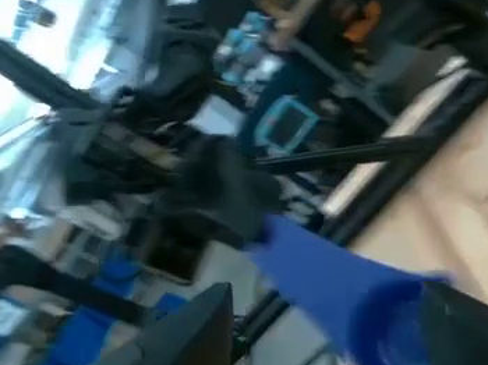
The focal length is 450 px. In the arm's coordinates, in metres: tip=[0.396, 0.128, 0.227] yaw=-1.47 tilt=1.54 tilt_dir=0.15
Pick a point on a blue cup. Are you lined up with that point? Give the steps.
Blue cup: pixel (370, 316)
Spot straight below the gripper: right of the picture
Error right in the picture ≈ -0.017 m
Error up in the picture ≈ 0.040 m
Picture right, in the arm's axes = (cos(yaw), sin(yaw)) = (cos(-1.47), sin(-1.47)) = (0.101, -0.995)
Picture up, in the arm's axes = (-sin(yaw), cos(yaw)) = (0.995, 0.101)
Move = error right · picture right + error up · picture up = -0.017 · (0.101, -0.995) + 0.040 · (0.995, 0.101) = (0.038, 0.021) m
New position = tip + move = (0.396, 0.128) + (0.038, 0.021) = (0.434, 0.149) m
Distance to move = √(0.038² + 0.021²) = 0.043 m
Lined up (within 0.02 m)? 0.043 ≥ 0.02, so no
